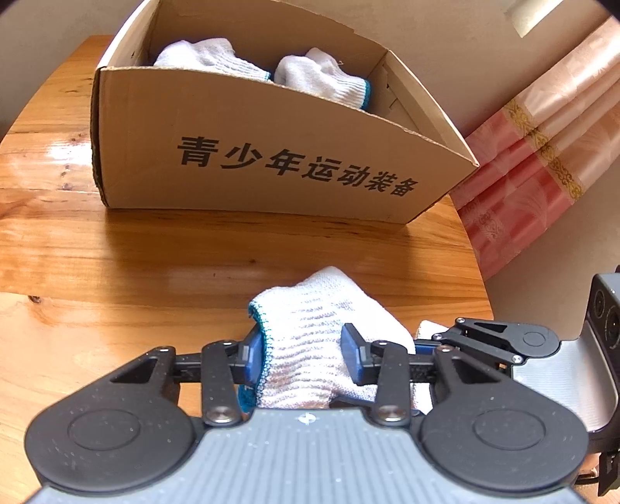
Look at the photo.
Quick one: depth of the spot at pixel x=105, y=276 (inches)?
roughly 5.8 inches
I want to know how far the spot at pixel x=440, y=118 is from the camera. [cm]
roughly 24.8 centimeters
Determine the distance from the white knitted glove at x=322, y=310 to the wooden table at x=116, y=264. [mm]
roughly 130 millimeters
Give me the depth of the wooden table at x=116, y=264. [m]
roughly 0.153 meters
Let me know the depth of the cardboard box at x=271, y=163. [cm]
roughly 17.3 centimeters
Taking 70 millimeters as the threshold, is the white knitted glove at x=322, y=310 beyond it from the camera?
yes
